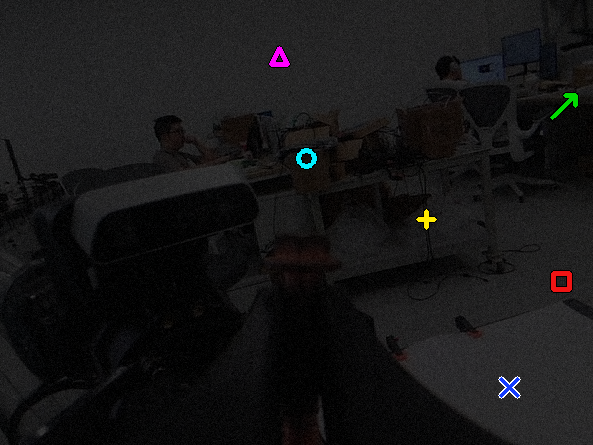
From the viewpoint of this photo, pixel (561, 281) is 7.4 feet away.
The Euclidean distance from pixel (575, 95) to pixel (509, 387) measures 11.7 feet.
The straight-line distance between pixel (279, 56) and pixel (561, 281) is 9.4 feet.
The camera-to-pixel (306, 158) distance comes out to 7.2 feet.
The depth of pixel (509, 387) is 1.9 feet.
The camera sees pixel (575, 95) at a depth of 11.3 feet.
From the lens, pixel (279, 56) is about 13.2 feet away.
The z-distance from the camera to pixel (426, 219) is 8.7 feet.
